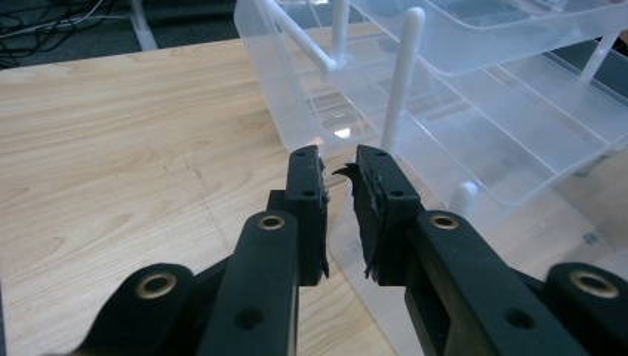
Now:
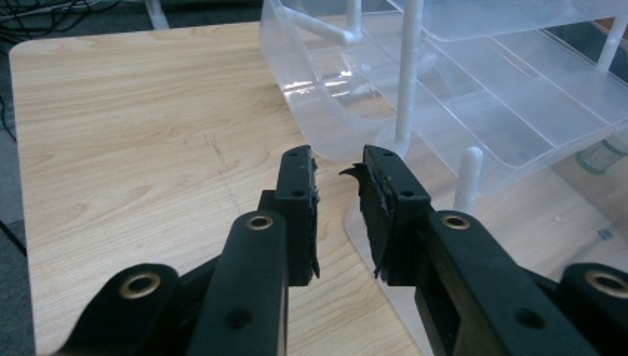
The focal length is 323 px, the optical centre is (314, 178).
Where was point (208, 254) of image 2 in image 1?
hidden
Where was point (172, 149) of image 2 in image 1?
[152, 174]
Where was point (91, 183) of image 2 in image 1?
[68, 214]
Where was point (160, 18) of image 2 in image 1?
[146, 33]
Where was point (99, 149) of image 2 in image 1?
[77, 178]
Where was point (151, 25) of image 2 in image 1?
[137, 42]
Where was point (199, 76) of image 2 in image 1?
[179, 98]
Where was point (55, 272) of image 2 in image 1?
[30, 311]
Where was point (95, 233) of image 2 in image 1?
[73, 267]
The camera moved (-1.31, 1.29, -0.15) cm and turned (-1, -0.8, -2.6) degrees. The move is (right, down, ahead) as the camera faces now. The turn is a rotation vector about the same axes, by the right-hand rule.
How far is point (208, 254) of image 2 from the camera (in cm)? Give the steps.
Same point in image 1: hidden, so can't triangulate
Depth ≈ 25.9 cm
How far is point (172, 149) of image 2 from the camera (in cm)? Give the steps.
Same point in image 1: (152, 174)
Lens distortion: small
Corrected for the turn = (152, 174) rotated by (1, 0.8, 2.6) degrees = (158, 161)
Disparity in x = 158 - 172 = -14 px
Pixels from centre = 158 - 314 = -156 px
Depth = (focal length * move right - pixels from centre * move ahead) / disparity = (323 * (-1.31) - (-156) * (-0.15)) / (-14) = (-423.13 - 23.4) / (-14) = -446.53 / (-14) = 31.9 cm
